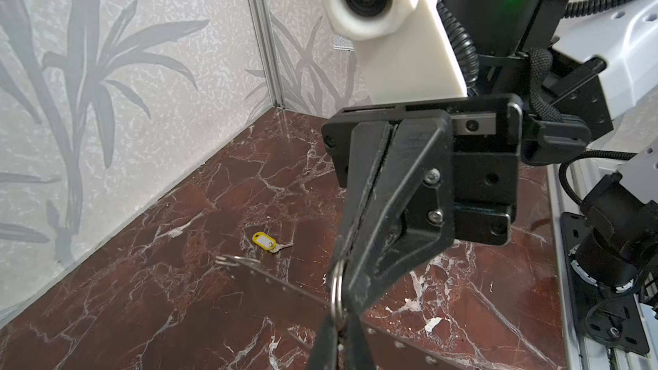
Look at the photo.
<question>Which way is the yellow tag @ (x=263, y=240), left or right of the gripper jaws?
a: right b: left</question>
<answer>b</answer>
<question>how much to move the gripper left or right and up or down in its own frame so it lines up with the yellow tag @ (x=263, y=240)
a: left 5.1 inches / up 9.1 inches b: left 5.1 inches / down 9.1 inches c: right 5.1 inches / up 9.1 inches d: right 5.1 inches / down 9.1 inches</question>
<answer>b</answer>
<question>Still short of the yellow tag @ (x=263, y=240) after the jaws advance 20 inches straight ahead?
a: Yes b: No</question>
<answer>b</answer>
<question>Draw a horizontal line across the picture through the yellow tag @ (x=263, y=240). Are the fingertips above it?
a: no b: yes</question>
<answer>a</answer>
